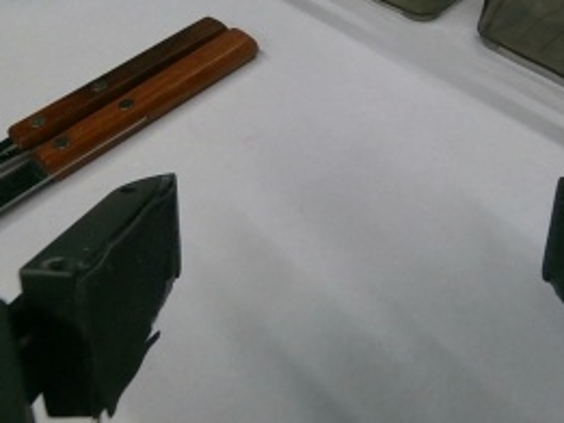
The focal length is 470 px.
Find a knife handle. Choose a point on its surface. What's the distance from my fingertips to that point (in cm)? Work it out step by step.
Where the fingertips would meet: pixel (352, 191), depth ≈ 11.2 cm
Knife handle: pixel (46, 124), depth ≈ 17.5 cm
Forward = object depth - fingertip depth = 17.5 - 11.2 = 6.3 cm
Right of the fingertips ≈ -10.9 cm
Down from the fingertips ≈ -2.1 cm
Total distance = √(forward² + right² + down²) = √(6.3² + (-10.9)² + (-2.1)²) = 12.8 cm
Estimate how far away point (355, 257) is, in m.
0.144
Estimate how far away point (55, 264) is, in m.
0.063
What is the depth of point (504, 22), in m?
0.194
